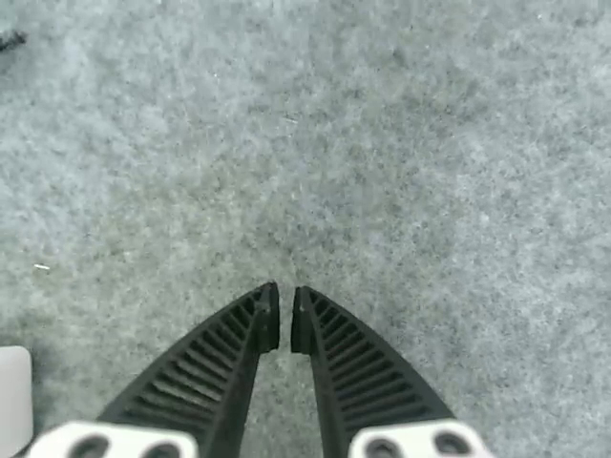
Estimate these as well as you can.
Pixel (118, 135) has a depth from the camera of 14 centimetres.
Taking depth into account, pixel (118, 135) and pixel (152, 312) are 6 centimetres apart.
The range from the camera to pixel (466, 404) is 14 centimetres.
